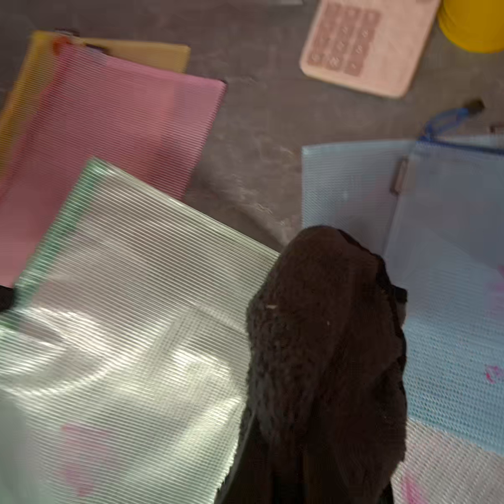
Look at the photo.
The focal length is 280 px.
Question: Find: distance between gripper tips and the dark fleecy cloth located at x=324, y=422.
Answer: 1.8 centimeters

